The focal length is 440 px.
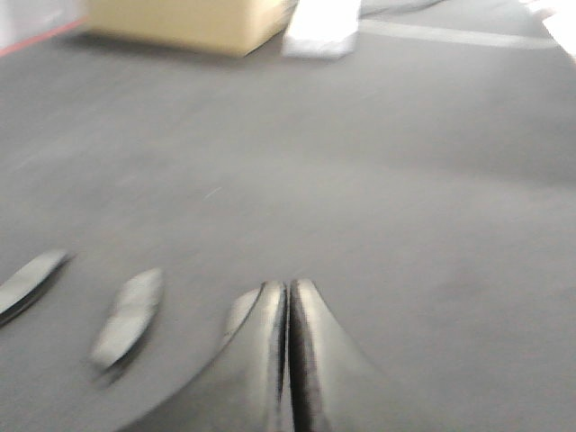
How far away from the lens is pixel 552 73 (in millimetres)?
992

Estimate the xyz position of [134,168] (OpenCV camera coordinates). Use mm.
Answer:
(-217, -45, 635)

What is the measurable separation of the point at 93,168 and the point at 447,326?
0.500 metres

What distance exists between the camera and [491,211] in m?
0.578

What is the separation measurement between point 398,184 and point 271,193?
17.8cm

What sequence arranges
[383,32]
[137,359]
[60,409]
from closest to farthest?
[60,409], [137,359], [383,32]

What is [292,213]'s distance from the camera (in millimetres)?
560

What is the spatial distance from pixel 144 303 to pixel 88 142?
365 millimetres

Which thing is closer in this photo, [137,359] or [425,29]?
[137,359]

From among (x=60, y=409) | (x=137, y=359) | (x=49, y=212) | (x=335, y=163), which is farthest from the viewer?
(x=335, y=163)

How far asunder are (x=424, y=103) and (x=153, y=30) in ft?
2.204

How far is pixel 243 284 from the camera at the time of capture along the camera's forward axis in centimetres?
45.8

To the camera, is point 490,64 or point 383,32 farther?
point 383,32

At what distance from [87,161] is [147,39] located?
577mm

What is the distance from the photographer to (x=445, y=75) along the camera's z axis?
3.186 feet

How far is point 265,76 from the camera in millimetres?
942

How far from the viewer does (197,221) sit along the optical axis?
0.540 meters

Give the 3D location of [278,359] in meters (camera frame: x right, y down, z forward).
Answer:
(-0.002, 0.031, 0.088)

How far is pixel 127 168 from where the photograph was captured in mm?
634

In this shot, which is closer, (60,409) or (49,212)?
(60,409)

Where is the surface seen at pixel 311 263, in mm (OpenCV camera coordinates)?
(26, 69, 487)

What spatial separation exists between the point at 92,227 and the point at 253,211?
19.0 cm

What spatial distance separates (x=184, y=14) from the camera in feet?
3.423
